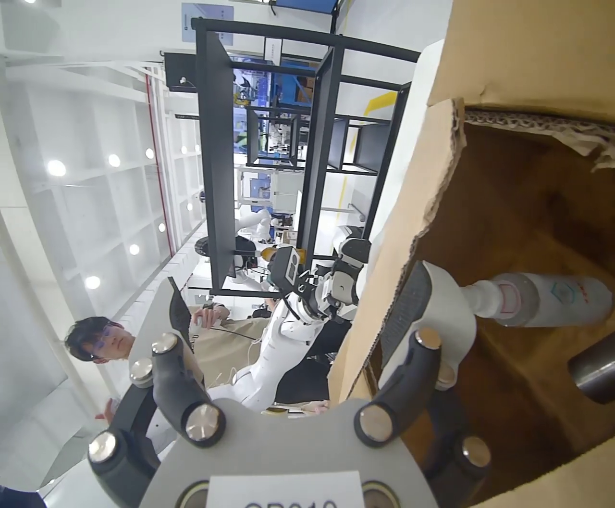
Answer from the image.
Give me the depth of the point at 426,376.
65 mm.
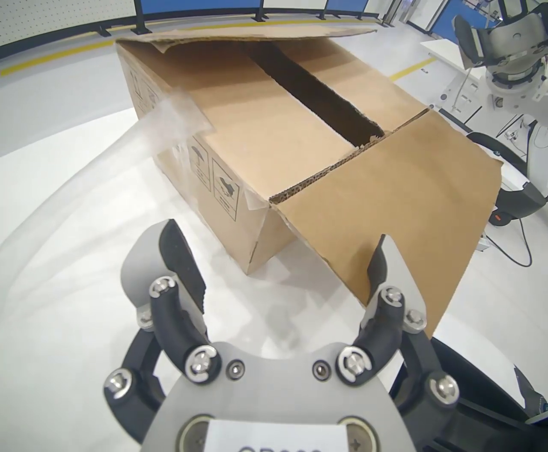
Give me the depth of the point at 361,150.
178 mm.
